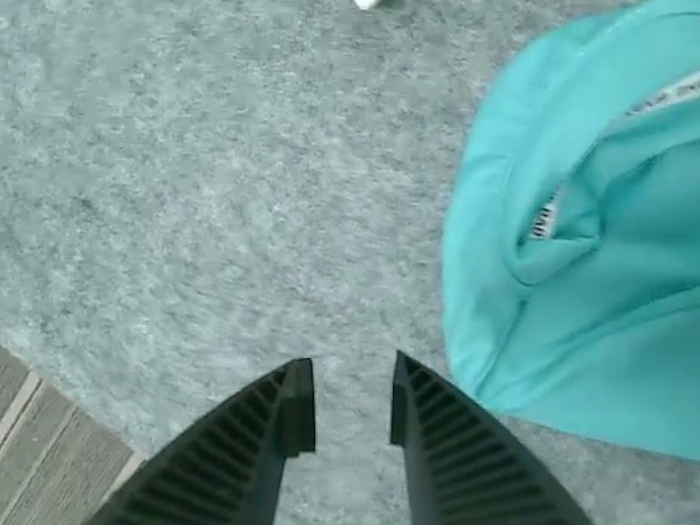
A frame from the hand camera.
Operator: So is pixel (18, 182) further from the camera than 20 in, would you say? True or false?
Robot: false
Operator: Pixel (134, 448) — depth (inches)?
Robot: about 9.9 in
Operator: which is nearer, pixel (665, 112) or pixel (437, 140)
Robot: pixel (665, 112)
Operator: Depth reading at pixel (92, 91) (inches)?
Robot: about 9.3 in
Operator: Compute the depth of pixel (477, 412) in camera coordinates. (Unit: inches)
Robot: about 4.3 in
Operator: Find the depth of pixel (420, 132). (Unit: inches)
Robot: about 8.4 in
